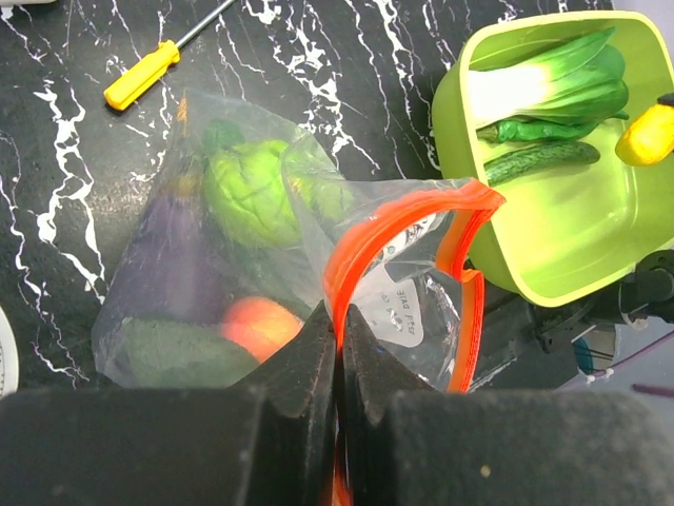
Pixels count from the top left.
Of the yellow-handled screwdriver at <151, 69> and the red-orange zipper at <385, 226>, the one sitting further away is the yellow-handled screwdriver.
In this image, the depth of the purple eggplant at <171, 258> is roughly 0.325 metres.
Subtracting the depth of the surface at <219, 484> from that of the surface at <461, 158> gives 0.398 metres.
The distance from the camera to the surface at <459, 196> is 0.145 metres.
From the look of it, the surface at <279, 364> is 0.092 metres from the camera.
From the lens, the surface at <314, 103> is about 0.422 metres away.
